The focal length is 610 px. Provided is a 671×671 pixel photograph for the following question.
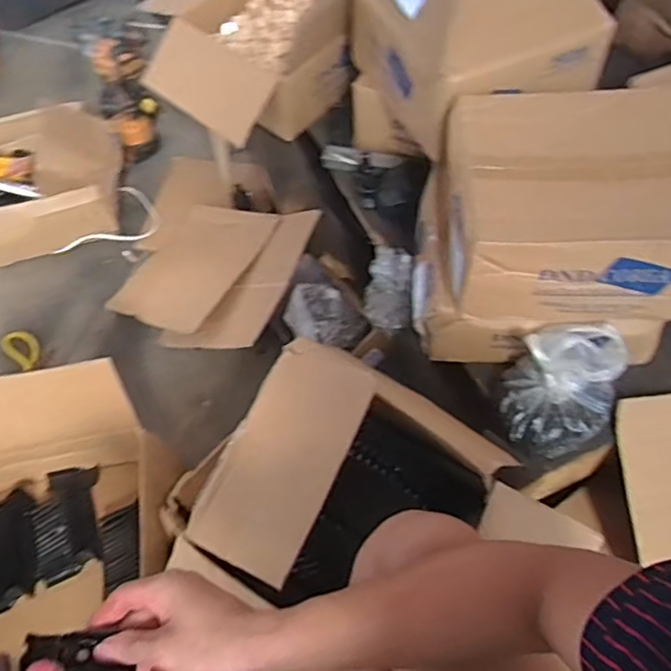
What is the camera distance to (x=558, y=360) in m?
0.74

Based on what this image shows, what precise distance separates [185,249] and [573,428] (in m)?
0.83

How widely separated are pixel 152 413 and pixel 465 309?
0.59m

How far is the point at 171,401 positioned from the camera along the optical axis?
42.02 inches

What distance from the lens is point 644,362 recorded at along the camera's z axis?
85.7 centimetres

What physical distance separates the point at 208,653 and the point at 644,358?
2.312 feet

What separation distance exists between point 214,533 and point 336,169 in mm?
691

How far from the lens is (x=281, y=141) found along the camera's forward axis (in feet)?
3.89

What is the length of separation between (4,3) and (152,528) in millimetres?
1835

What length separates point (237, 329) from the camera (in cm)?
103.7

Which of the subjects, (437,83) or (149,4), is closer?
(437,83)

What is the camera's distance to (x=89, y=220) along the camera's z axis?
1.24 m

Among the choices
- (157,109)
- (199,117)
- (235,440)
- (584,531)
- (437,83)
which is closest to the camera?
(584,531)

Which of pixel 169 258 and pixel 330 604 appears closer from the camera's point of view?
pixel 330 604

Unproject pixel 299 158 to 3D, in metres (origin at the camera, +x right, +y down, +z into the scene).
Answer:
(-0.072, -0.354, 1.222)

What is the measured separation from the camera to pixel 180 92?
3.827ft

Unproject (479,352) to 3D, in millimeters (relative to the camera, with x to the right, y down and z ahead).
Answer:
(202, 25, 857)

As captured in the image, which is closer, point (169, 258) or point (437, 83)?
point (437, 83)

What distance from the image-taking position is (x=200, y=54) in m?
1.14

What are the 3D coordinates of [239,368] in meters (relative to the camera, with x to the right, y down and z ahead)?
(-0.171, 0.058, 1.076)

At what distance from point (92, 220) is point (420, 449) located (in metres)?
0.86

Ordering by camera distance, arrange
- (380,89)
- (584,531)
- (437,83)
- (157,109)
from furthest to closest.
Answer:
(157,109) → (380,89) → (437,83) → (584,531)

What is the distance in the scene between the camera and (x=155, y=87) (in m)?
1.19
